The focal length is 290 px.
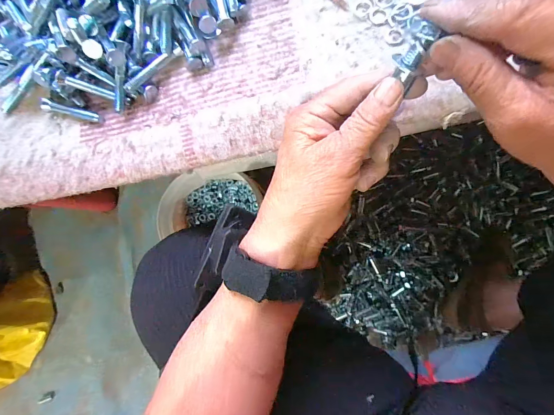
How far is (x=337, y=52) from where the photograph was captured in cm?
23.3

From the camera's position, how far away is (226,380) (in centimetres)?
19.4

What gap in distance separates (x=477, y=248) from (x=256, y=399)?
1.765 ft

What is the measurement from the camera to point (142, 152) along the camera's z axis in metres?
0.25

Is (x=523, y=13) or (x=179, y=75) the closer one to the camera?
(x=523, y=13)

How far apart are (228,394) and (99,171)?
0.21 metres

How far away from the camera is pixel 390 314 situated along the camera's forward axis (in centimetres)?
59.8

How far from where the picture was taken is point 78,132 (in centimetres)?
26.1

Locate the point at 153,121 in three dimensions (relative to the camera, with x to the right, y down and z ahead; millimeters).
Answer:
(-105, -73, 249)

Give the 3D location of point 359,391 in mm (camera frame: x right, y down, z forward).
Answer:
(82, 184, 293)

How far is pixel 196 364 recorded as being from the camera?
20.1cm

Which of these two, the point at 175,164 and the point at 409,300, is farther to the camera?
the point at 409,300

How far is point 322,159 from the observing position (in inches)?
6.43

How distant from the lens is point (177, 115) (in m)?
0.24

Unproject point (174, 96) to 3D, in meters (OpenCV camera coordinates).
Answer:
(-0.087, -0.095, 0.249)

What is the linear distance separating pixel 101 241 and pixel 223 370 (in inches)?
27.22

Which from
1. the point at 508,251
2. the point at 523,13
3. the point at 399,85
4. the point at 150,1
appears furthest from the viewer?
the point at 508,251

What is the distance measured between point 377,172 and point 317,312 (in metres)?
0.21

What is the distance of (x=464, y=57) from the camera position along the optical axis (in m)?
0.14

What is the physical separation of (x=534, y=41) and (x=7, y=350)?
110.9 centimetres

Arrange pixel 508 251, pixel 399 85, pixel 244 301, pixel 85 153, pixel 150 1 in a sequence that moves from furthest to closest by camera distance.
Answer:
pixel 508 251 > pixel 85 153 > pixel 150 1 > pixel 244 301 > pixel 399 85

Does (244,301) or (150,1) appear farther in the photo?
(150,1)

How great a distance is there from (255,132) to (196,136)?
4.9 centimetres
